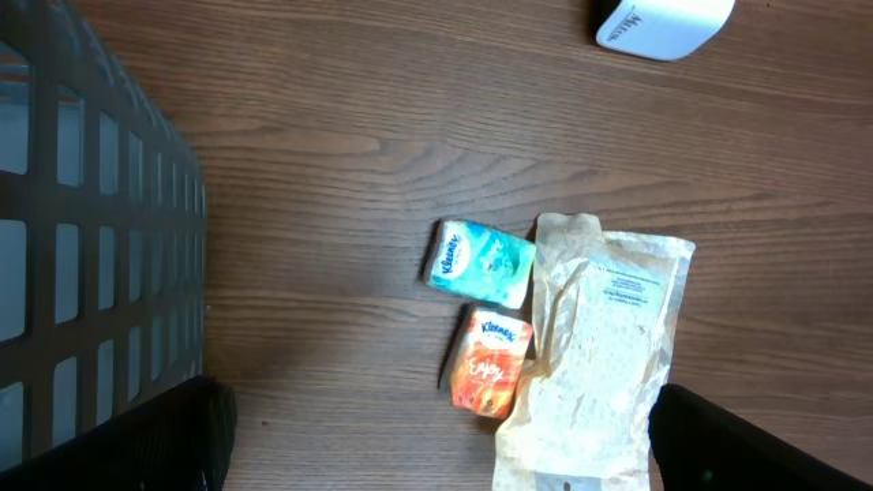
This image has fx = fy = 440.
**Question:** Ignore everything else; how wide is the orange pack at 483,367?
(a) 94 mm
(b) 52 mm
**Answer:** (b)

**Question:** More than 21 mm wide: is that true of the teal pack at 480,265?
(a) No
(b) Yes
**Answer:** (b)

**Question:** Roughly how long would you say the orange pack at 483,367 is?
(a) 75 mm
(b) 36 mm
**Answer:** (a)

**Question:** How long is it, the teal pack at 480,265?
(a) 154 mm
(b) 634 mm
(c) 312 mm
(d) 76 mm
**Answer:** (d)

**Question:** What's the distance from my viewpoint to the orange pack at 483,367?
(a) 508 mm
(b) 141 mm
(c) 216 mm
(d) 332 mm
**Answer:** (d)

